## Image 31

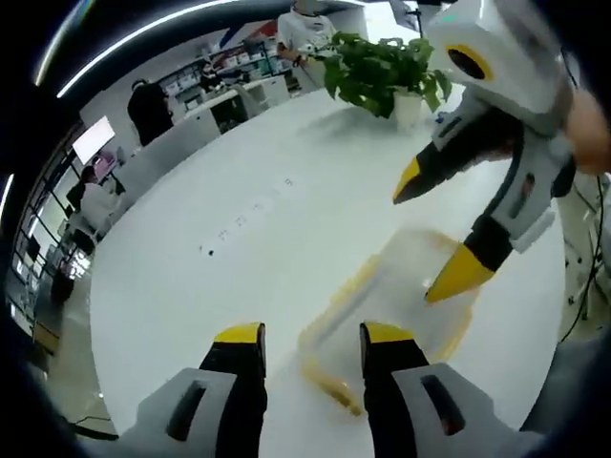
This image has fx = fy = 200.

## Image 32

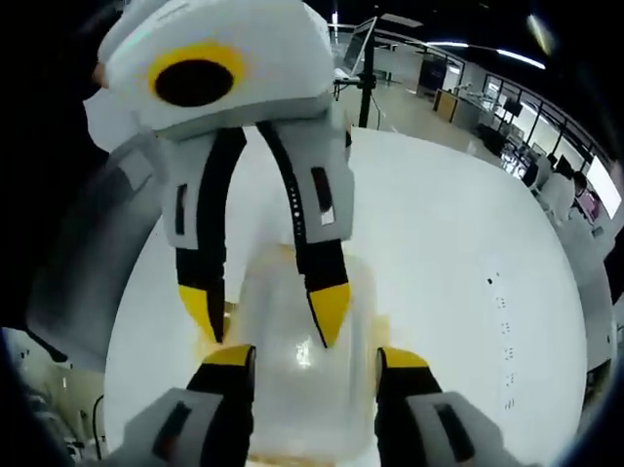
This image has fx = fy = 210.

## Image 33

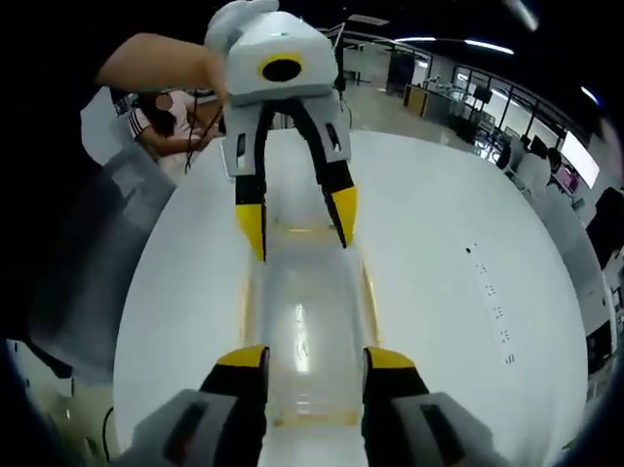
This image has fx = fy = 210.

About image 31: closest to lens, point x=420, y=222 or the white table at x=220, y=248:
point x=420, y=222
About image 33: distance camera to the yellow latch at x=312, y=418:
15.9 cm
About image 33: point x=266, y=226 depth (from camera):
16.2 cm
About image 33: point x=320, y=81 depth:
10.5 cm
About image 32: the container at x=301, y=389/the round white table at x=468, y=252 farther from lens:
the round white table
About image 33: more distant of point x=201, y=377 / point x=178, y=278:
point x=178, y=278
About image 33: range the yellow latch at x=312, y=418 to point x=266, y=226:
19.9 cm
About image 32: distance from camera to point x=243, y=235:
28.2 cm
